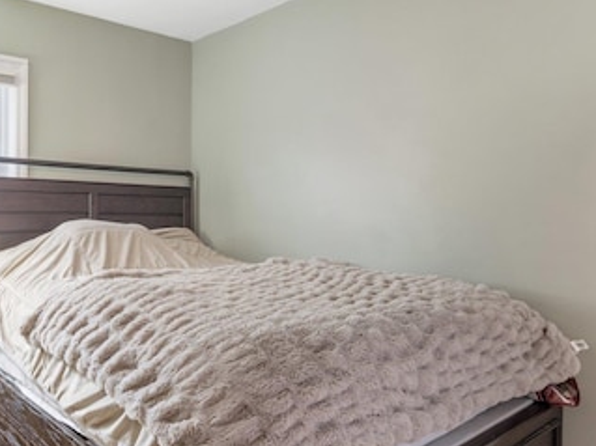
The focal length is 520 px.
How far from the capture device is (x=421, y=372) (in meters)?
1.33

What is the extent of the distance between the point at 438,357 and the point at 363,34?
68.5 inches

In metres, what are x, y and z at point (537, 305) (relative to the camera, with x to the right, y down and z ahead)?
(0.84, 0.31, 2.14)

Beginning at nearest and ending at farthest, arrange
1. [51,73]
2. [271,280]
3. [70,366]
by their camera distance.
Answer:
[70,366]
[271,280]
[51,73]

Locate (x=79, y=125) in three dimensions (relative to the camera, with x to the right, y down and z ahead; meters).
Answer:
(-1.28, -0.57, 2.83)

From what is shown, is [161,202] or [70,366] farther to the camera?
[161,202]

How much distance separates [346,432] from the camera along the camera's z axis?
1064 mm

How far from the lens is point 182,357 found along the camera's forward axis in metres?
1.06

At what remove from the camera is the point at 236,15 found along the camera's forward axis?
3.08 m

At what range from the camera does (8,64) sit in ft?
8.22

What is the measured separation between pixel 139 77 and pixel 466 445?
266cm

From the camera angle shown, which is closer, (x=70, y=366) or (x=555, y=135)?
(x=70, y=366)

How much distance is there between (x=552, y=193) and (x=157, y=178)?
2.14 m

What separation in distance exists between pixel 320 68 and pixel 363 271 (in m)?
1.26

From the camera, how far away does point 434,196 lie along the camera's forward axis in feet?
7.84

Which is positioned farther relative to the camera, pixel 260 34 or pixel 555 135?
pixel 260 34

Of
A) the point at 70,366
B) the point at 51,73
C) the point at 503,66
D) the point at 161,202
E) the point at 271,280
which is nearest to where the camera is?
the point at 70,366

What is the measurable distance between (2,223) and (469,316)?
7.15ft

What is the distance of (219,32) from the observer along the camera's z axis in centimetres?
330

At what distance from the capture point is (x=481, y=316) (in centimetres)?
165

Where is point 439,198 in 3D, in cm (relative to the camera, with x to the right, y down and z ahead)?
(56, -10, 237)

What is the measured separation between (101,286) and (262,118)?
1797 mm

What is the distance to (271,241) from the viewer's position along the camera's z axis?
9.78 ft
